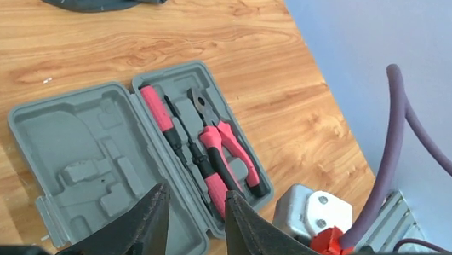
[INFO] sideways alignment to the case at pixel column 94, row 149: 10.3 cm to the left.
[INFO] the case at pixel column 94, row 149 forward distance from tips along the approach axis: 12.9 cm.
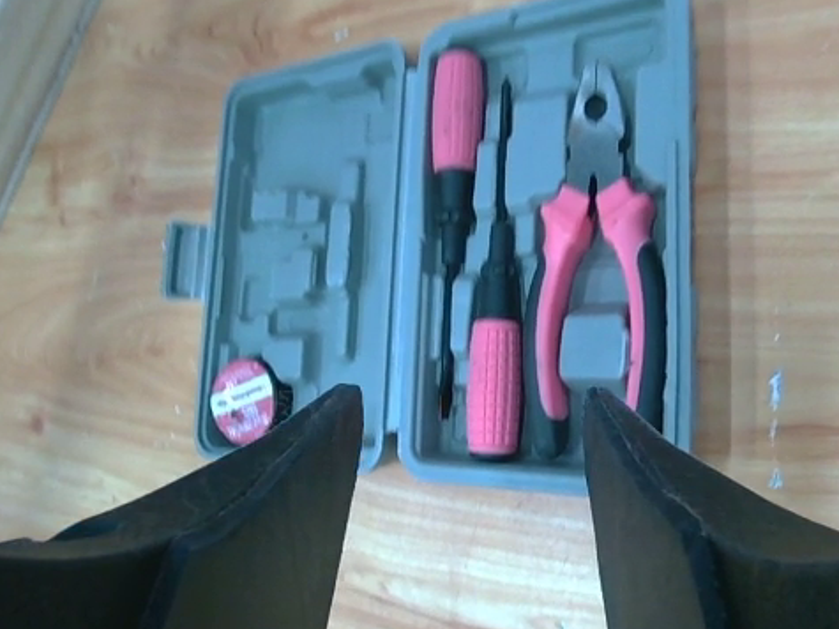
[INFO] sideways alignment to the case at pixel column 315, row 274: 8.4 cm to the left.
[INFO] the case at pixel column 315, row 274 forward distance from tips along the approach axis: 15.2 cm.
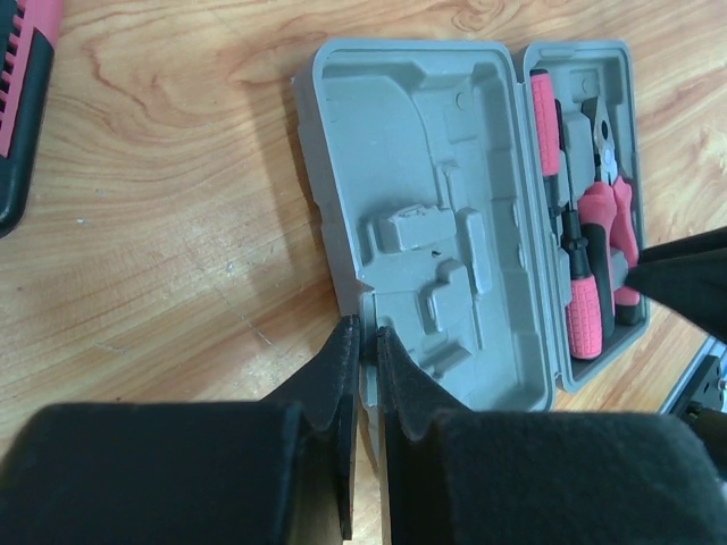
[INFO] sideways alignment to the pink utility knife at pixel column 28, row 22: 8.8 cm to the left.
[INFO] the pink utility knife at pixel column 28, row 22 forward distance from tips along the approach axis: 3.9 cm.
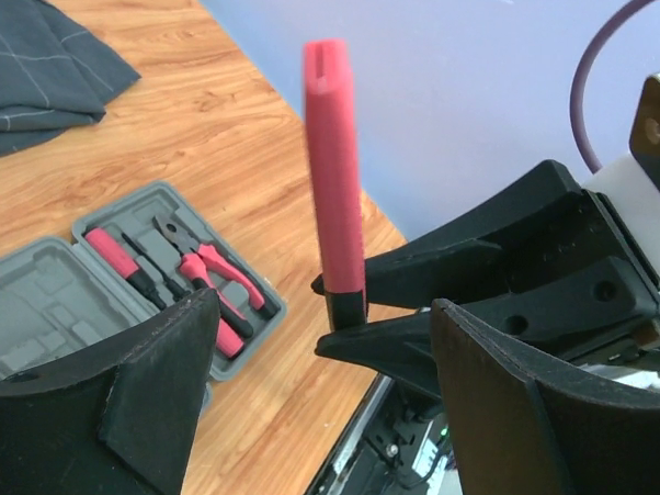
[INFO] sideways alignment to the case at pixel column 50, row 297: 23.2 cm to the left.
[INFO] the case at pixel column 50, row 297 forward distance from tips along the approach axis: 11.2 cm.
